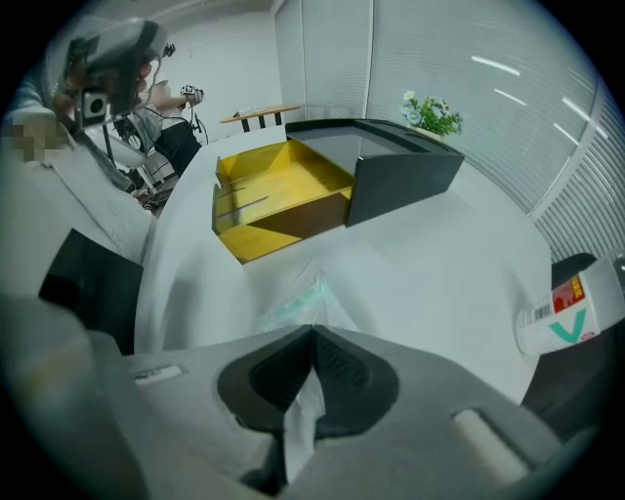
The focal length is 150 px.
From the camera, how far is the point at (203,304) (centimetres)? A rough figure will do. It's about 12 cm away.
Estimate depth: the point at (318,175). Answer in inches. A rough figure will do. Looks like 9 in.
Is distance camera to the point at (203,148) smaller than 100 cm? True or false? True
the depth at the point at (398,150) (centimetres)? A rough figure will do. It's roughly 17 cm from the lens.
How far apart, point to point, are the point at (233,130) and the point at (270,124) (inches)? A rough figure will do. 26 in
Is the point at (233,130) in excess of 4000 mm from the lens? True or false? False
